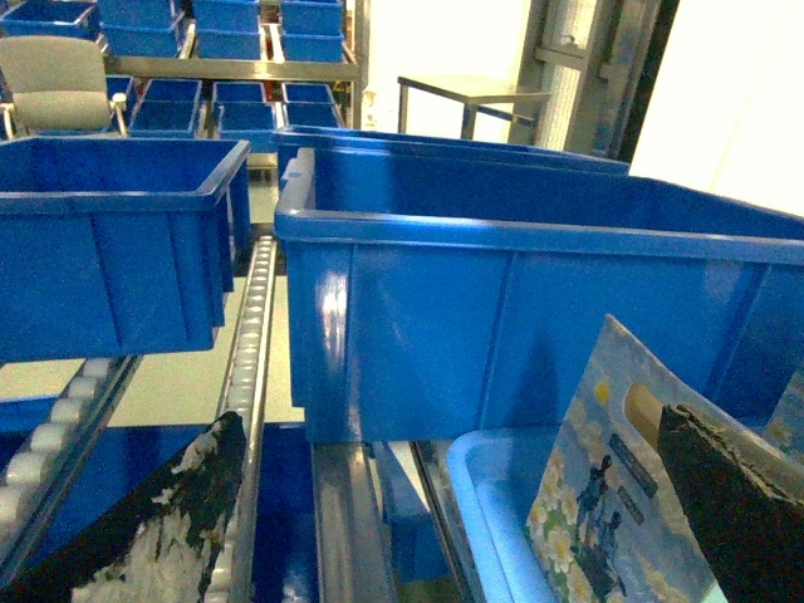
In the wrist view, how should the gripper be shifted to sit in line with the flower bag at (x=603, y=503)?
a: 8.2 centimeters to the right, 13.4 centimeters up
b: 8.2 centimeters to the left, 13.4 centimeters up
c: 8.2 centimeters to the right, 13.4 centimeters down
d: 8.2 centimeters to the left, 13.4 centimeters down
c
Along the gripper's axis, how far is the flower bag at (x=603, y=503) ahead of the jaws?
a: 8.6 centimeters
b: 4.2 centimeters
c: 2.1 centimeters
a
